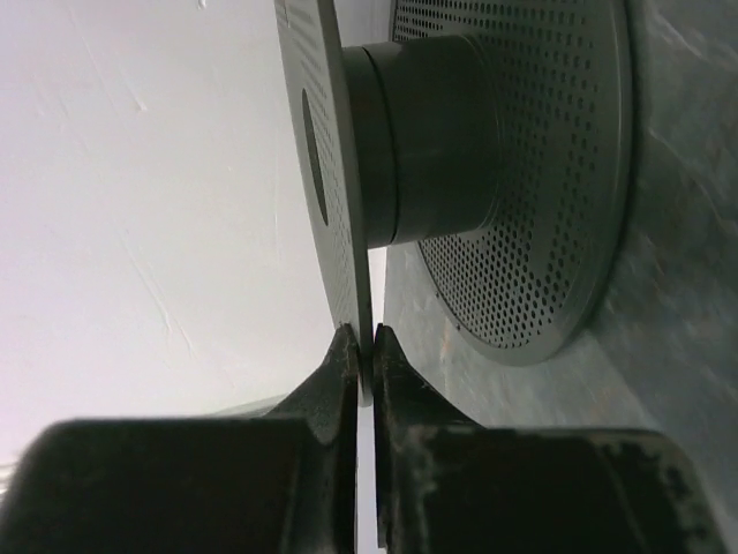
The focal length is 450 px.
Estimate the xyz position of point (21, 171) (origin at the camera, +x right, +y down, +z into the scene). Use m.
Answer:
(-0.227, -0.068, 0.286)

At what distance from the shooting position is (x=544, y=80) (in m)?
0.133

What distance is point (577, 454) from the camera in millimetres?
32

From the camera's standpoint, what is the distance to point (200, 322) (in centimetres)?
43.8

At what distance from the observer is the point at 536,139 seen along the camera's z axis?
5.66 inches

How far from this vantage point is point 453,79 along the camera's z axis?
0.163 metres

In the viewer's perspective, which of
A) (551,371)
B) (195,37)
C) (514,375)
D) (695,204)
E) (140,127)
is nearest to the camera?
(695,204)

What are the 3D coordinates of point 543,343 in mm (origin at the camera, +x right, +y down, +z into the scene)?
(61, 24, 164)

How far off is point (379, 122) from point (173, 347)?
0.384 m

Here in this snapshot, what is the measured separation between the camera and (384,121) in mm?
159

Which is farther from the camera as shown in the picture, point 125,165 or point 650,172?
point 125,165

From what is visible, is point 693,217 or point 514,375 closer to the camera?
point 693,217

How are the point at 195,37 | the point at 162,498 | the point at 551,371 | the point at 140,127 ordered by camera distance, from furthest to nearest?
the point at 140,127
the point at 195,37
the point at 551,371
the point at 162,498

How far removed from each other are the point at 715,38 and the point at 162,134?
0.293m

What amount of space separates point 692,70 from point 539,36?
0.052 meters

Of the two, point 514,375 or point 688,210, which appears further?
point 514,375

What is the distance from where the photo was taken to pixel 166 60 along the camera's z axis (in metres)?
0.259

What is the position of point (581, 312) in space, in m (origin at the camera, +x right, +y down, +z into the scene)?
(0.064, 0.011, 0.139)

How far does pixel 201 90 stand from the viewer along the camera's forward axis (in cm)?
27.7

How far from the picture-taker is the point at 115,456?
0.105 ft

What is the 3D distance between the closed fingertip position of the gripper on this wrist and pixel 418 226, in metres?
0.056

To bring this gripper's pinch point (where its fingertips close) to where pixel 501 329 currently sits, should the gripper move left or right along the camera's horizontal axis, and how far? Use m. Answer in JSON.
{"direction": "right", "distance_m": 0.056}

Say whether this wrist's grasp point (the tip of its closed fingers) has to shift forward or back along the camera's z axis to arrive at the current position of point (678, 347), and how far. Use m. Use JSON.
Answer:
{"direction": "back", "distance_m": 0.039}

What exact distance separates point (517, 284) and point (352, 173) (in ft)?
0.335

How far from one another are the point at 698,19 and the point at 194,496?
117 mm

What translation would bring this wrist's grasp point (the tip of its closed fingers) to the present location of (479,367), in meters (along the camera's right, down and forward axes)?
(0.057, 0.028, 0.091)

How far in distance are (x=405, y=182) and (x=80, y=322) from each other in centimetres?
36.7
